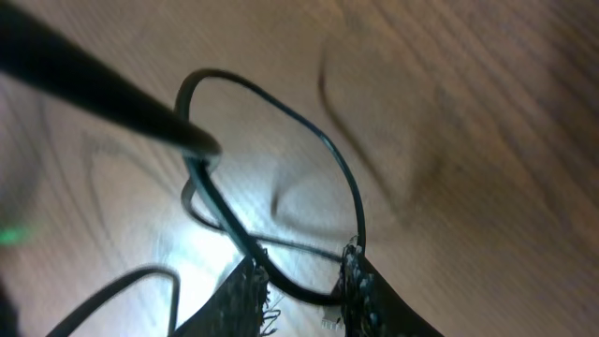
The real-world distance between the surface at (375, 80) and the surface at (419, 237) is approximately 108mm.
The real-world distance between the surface at (79, 115) and the surface at (386, 180) is approximately 262mm.
Looking through the camera, the surface at (419, 237) is about 197mm away.
